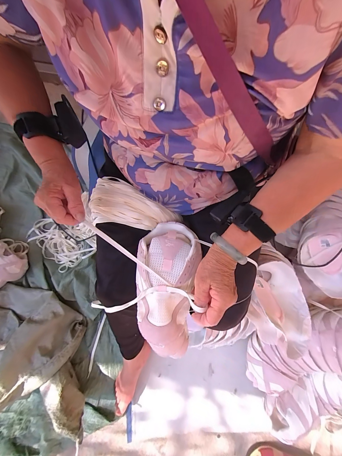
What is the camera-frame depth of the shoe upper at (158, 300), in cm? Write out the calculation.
Edges: (177, 222), (160, 356)
Real size across the view ≈ 25.1 cm
Size in pixels = √((177 − 160)² + (356 − 222)²) = 135 px
Focal length ≈ 190 px
Distance from the camera = focal length × real size ÷ size in pixels = 190 × 25.1 ÷ 135 = 35.3 cm
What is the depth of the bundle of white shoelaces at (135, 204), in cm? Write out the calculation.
Edges: (88, 207), (180, 216)
Real size across the view ≈ 19.4 cm
Size in pixels = √((180 − 88)² + (216 − 207)²) = 92 px
Distance from the camera = focal length × real size ÷ size in pixels = 190 × 19.4 ÷ 92 = 40.1 cm
